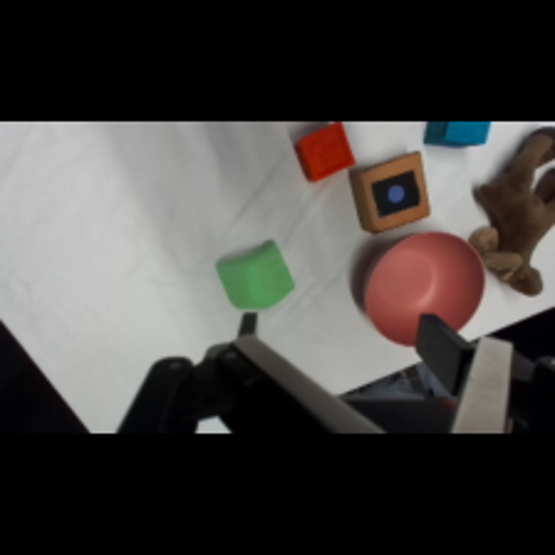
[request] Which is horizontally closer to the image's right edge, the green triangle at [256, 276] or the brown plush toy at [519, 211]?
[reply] the brown plush toy
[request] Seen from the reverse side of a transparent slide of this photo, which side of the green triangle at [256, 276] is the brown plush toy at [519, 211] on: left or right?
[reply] left
